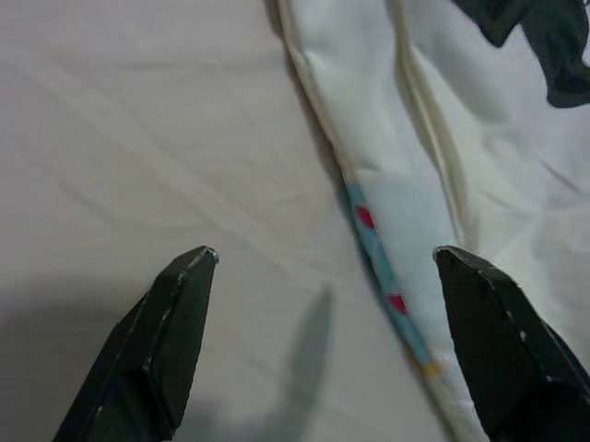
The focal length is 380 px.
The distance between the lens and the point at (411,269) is 16.9 centimetres.
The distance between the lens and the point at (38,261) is 10.4 centimetres.
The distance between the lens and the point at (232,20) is 12.7 centimetres.
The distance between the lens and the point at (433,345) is 18.6 centimetres.
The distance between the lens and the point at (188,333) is 8.4 centimetres.
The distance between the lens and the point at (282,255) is 14.3 centimetres.
